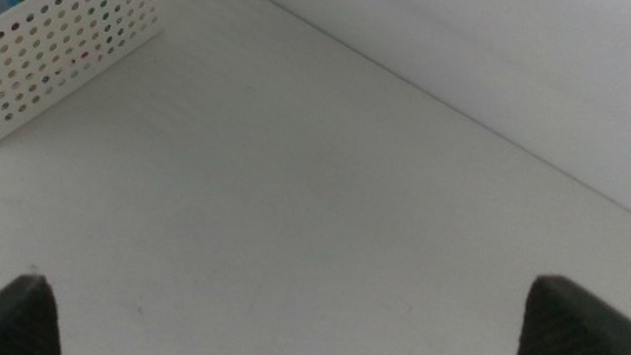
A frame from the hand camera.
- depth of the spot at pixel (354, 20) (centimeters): 77.6
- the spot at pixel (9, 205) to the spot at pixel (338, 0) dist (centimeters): 38.1
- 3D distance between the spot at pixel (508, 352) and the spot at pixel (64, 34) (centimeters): 46.0
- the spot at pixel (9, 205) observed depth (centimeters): 64.3
